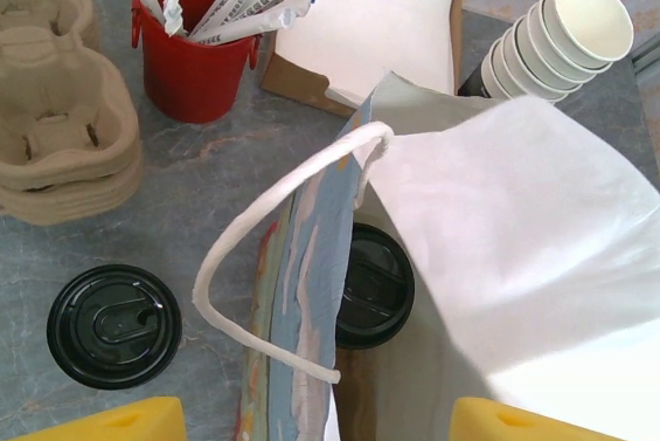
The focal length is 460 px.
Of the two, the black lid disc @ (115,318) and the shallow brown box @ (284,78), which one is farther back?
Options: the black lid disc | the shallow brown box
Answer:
the shallow brown box
